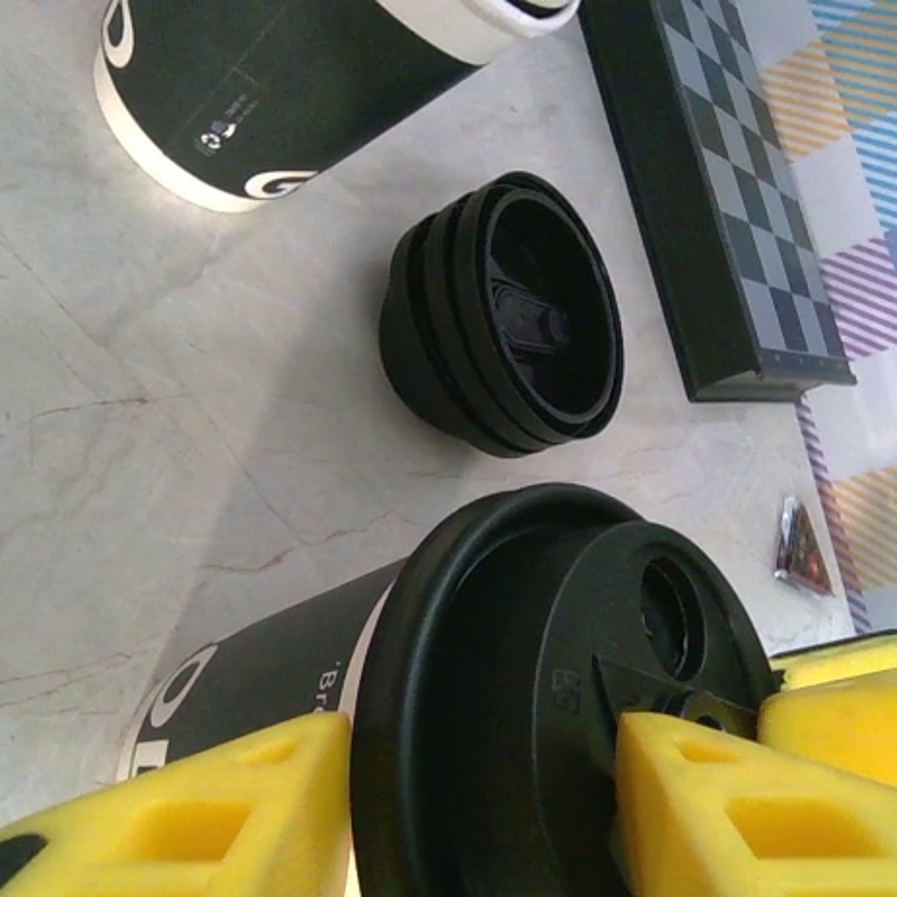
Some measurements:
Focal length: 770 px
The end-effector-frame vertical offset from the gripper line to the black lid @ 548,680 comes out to 0.3 inches up.
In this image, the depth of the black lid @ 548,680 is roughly 3.7 inches.
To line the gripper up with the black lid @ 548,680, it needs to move 0.3 inches to the right.
